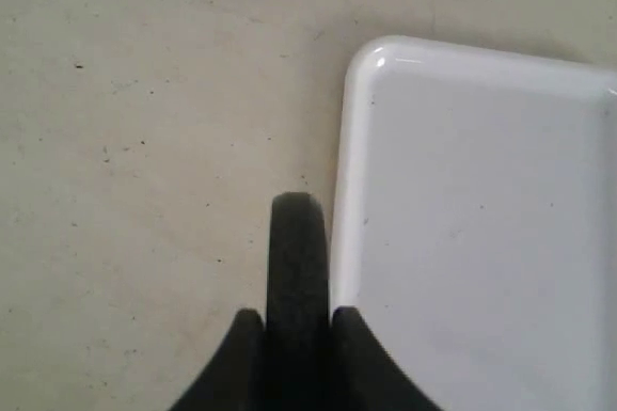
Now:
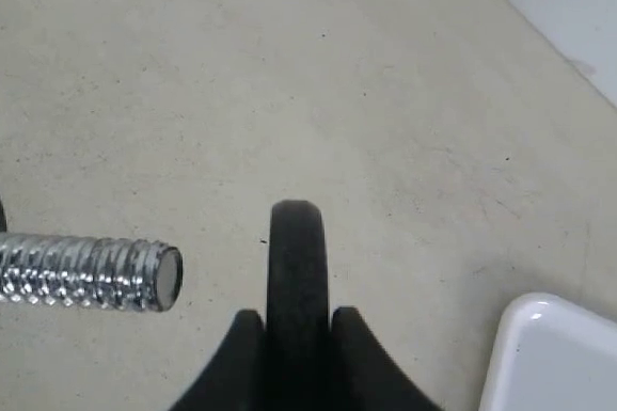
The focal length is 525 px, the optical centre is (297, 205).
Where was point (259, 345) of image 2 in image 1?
on the gripper
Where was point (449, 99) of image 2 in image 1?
out of view
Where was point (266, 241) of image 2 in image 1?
[83, 67]
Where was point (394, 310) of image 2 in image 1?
[238, 98]
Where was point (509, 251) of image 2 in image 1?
[349, 5]
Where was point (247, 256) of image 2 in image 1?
[67, 88]
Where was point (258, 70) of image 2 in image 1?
out of view
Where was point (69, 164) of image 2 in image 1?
out of view
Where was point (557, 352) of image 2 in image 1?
[413, 92]
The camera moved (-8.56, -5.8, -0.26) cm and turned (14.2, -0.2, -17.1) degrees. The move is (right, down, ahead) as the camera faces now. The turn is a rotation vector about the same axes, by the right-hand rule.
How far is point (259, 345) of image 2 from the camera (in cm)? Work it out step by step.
In image 1: it moves with the camera, so can't triangulate
Depth: about 9.8 cm
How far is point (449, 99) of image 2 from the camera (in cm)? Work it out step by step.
In image 1: out of view, so can't triangulate
Depth: about 38.8 cm
